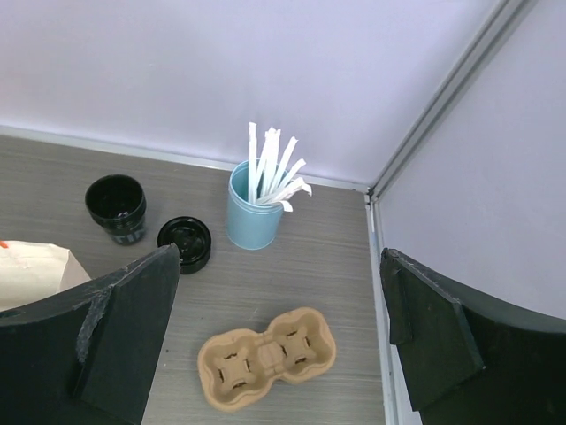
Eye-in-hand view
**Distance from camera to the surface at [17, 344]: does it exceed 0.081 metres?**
No

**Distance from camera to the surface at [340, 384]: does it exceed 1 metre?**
No

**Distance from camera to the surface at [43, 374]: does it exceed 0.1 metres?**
No

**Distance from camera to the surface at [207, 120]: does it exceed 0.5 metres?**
Yes

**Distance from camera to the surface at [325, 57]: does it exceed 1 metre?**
No

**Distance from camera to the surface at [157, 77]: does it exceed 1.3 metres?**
No

